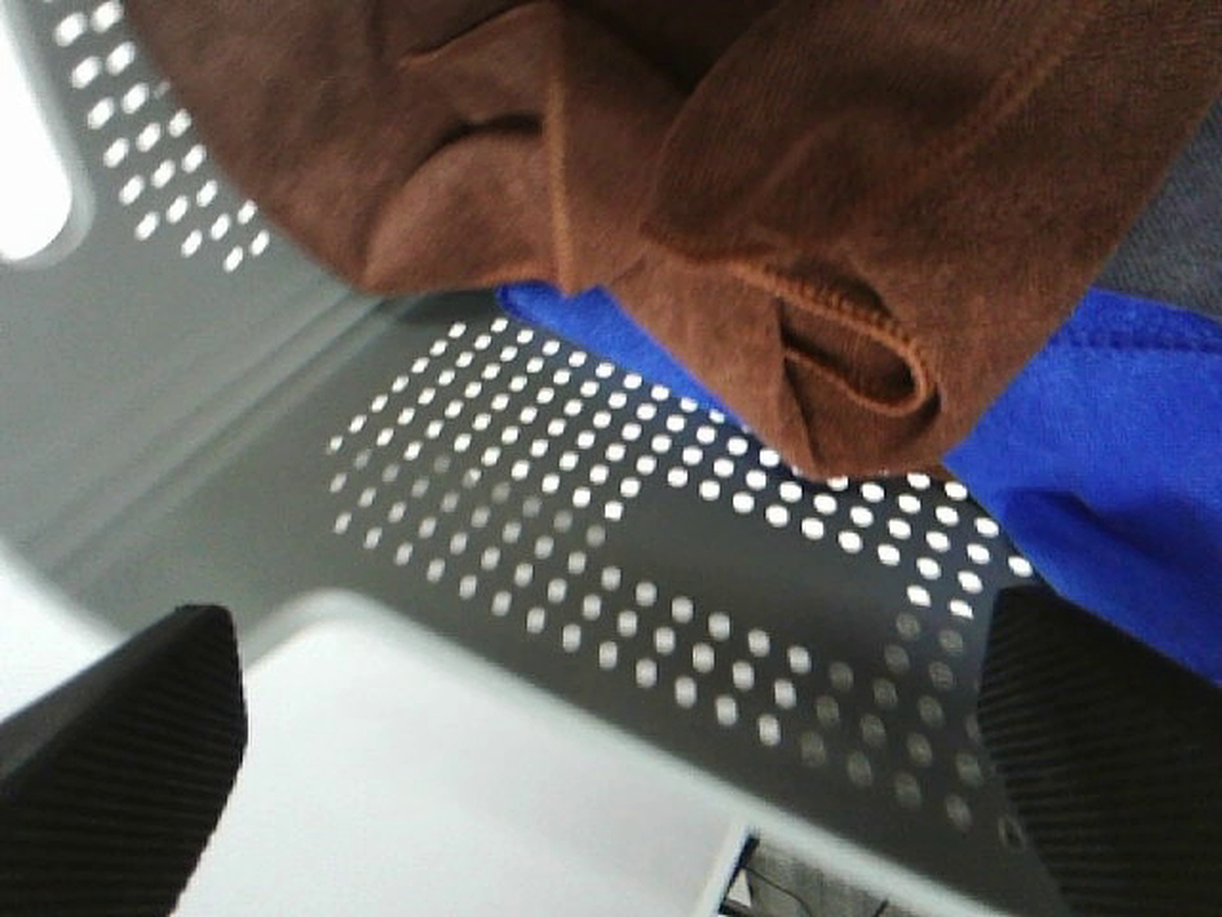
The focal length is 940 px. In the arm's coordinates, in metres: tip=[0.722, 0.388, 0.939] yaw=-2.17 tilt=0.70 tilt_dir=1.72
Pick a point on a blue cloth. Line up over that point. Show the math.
Blue cloth: pixel (1127, 476)
Going straight down, the gripper lands at: (913, 219)
Offset right in the image ≈ 0.062 m
Offset up in the image ≈ -0.059 m
Image right, in the arm's axes = (cos(yaw), sin(yaw)) = (cos(-2.17), sin(-2.17)) = (-0.564, -0.826)
Image up, in the arm's axes = (-sin(yaw), cos(yaw)) = (0.826, -0.564)
Move = offset right × image right + offset up × image up = 0.062 × (-0.564, -0.826) + (-0.059) × (0.826, -0.564) = (-0.084, -0.018) m
New position = tip + move = (0.722, 0.388) + (-0.084, -0.018) = (0.638, 0.370) m
Distance to move = √((-0.084)² + (-0.018)²) = 0.086 m
Already lined up (within 0.02 m)? 0.086 ≥ 0.02, so no
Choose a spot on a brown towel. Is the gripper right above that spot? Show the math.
Brown towel: pixel (764, 170)
Going straight down, the gripper lands at: (913, 219)
Offset right in the image ≈ -0.025 m
Offset up in the image ≈ 0.014 m
Image right, in the arm's axes = (cos(yaw), sin(yaw)) = (cos(-2.17), sin(-2.17)) = (-0.564, -0.826)
Image up, in the arm's axes = (-sin(yaw), cos(yaw)) = (0.826, -0.564)
Move = offset right × image right + offset up × image up = -0.025 × (-0.564, -0.826) + 0.014 × (0.826, -0.564) = (0.026, 0.013) m
New position = tip + move = (0.722, 0.388) + (0.026, 0.013) = (0.748, 0.401) m
Distance to move = √(0.026² + 0.013²) = 0.029 m
Lined up (within 0.02 m)? 0.029 ≥ 0.02, so no
